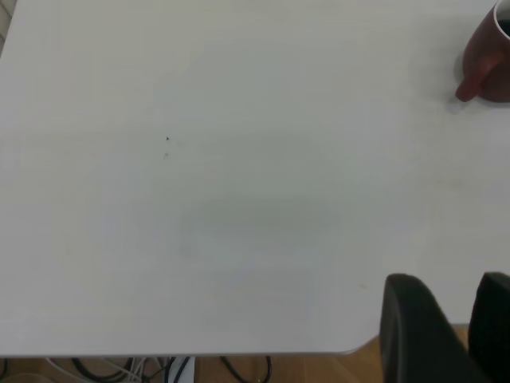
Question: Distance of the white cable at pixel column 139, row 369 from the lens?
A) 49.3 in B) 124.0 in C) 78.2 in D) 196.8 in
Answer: A

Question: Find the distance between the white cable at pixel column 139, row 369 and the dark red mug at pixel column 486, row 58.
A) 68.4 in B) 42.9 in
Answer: B

